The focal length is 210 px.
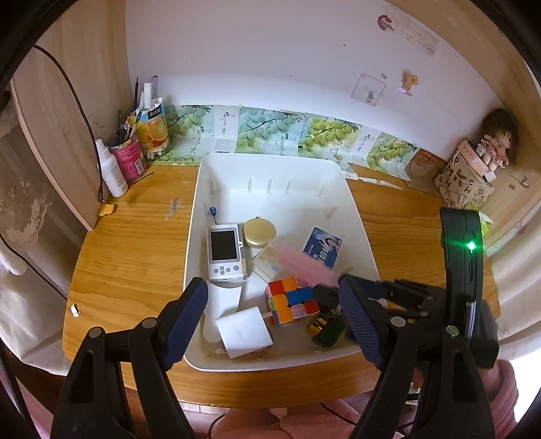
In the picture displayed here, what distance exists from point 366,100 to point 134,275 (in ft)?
1.935

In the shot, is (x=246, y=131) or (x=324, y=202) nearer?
(x=324, y=202)

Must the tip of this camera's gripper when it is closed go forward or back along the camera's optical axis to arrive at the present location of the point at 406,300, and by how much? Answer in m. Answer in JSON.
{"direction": "forward", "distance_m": 0.031}

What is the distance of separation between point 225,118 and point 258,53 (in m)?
0.177

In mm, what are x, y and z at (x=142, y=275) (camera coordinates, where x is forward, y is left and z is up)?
(280, 205, -80)

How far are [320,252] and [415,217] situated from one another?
33.4cm

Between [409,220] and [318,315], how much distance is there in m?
0.344

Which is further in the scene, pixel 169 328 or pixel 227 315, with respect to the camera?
pixel 227 315

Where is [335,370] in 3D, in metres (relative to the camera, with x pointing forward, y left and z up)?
(0.242, -0.095, -0.216)

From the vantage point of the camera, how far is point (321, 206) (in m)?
0.406

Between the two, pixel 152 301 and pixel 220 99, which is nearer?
pixel 152 301

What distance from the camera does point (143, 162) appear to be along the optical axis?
14.89 inches

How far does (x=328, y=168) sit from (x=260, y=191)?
0.457ft

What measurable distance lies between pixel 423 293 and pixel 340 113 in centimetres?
42.9

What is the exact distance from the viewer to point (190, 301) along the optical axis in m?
0.089

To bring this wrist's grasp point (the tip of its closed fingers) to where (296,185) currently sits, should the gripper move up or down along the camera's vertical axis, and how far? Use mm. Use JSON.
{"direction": "up", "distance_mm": 112}

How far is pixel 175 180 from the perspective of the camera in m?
0.393

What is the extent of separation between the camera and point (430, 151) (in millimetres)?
479

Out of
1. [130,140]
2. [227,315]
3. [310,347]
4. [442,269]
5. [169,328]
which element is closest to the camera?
[169,328]

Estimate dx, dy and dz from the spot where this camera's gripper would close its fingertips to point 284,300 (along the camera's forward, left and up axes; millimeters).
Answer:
(113, -16, -58)

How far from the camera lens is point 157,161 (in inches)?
16.41

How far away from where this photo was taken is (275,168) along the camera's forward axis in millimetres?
361

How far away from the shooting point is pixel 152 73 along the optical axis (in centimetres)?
30.8

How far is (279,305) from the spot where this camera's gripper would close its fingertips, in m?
0.126

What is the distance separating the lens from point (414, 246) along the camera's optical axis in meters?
0.394

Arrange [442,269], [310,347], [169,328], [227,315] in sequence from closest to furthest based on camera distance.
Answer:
1. [169,328]
2. [227,315]
3. [310,347]
4. [442,269]

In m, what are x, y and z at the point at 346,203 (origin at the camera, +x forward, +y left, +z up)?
(0.329, -0.126, 0.037)
